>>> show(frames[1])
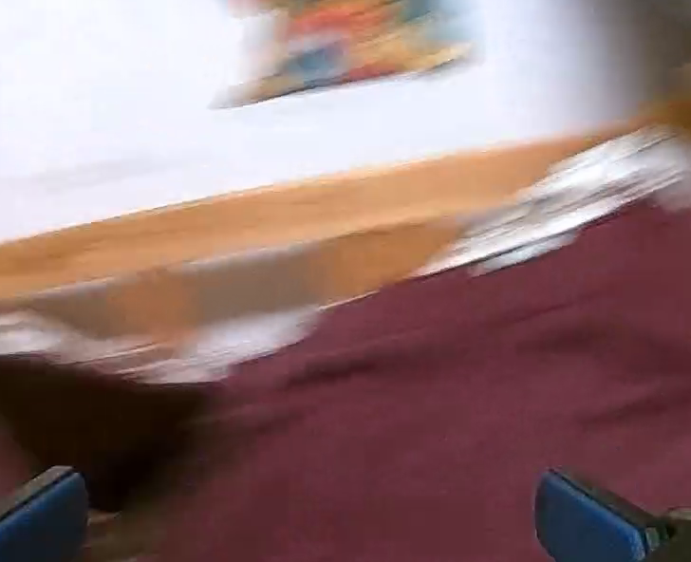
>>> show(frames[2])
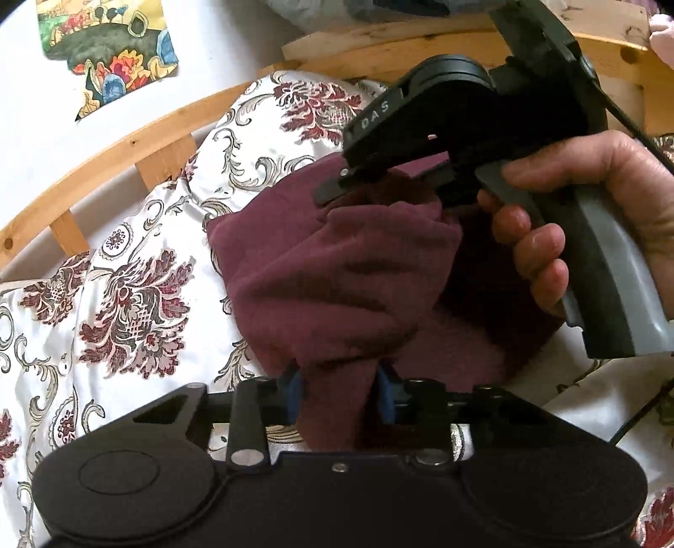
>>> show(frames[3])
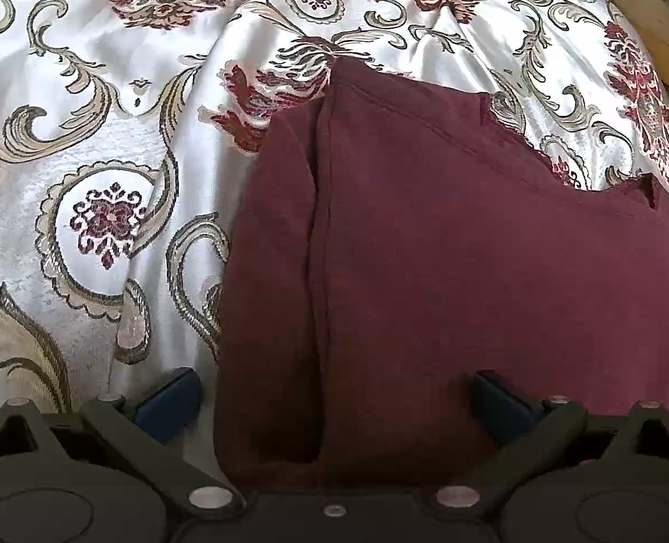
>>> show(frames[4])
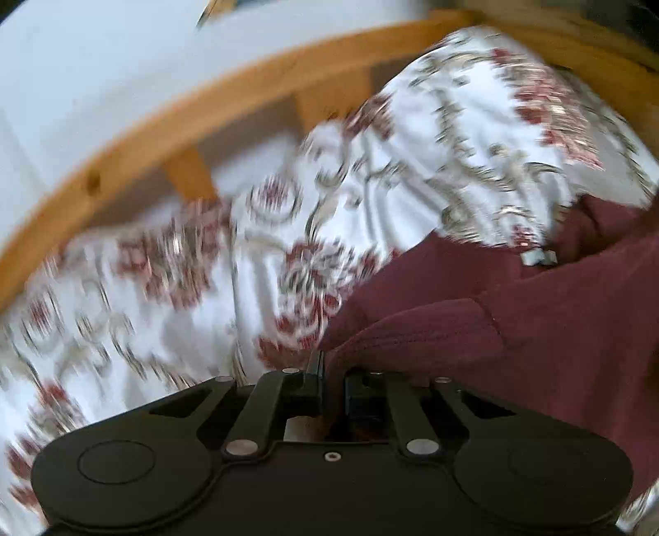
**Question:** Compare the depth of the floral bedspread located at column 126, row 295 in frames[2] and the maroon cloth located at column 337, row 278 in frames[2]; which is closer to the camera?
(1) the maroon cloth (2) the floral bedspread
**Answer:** 1

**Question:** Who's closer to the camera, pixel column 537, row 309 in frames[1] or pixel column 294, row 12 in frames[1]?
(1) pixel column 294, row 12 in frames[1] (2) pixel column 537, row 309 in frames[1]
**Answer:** 2

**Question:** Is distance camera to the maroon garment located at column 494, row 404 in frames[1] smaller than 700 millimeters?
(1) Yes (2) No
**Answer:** 1

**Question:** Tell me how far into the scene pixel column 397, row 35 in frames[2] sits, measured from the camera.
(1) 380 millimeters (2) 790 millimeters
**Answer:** 1

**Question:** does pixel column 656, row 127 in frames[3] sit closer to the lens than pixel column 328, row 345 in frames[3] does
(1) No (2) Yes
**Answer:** 1

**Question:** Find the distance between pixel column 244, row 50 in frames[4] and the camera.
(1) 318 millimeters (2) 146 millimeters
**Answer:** 1

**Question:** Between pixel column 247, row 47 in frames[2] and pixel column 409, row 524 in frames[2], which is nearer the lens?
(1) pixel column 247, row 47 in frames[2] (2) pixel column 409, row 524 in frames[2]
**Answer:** 2

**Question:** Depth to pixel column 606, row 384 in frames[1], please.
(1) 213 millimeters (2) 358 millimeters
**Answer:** 2

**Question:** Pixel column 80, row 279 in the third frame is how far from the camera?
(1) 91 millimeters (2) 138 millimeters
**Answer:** 2

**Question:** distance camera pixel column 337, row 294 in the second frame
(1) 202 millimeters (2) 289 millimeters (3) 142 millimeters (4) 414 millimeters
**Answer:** 3

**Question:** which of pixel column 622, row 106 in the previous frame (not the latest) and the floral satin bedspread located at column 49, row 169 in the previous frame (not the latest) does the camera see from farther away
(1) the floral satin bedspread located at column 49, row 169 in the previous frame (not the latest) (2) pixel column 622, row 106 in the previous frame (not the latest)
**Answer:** 2

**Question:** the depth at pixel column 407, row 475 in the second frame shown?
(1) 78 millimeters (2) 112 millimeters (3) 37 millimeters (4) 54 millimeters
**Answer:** 4

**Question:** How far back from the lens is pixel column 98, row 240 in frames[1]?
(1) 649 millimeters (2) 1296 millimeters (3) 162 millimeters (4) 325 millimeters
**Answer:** 1

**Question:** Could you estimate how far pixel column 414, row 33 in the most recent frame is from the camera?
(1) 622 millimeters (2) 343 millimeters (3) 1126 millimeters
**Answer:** 2

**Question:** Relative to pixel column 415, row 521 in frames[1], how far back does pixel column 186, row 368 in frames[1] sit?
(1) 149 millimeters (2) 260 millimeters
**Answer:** 2

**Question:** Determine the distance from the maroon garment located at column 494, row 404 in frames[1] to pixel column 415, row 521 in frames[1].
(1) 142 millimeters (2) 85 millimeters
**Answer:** 2

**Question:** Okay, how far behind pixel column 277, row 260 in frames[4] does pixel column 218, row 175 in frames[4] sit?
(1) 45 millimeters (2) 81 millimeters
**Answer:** 2

